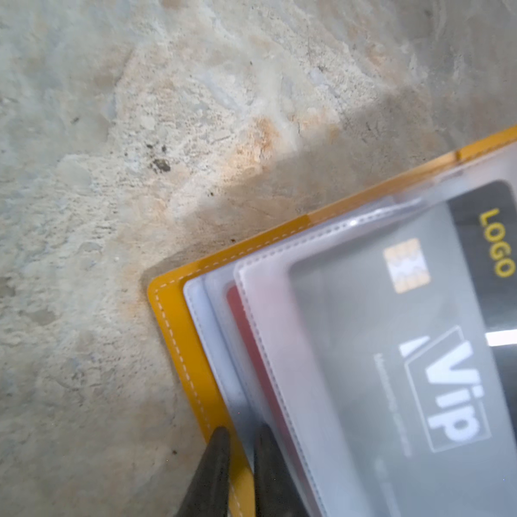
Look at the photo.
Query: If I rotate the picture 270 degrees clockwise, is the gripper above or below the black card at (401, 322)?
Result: below
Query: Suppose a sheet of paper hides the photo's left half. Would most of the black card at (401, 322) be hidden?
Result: no
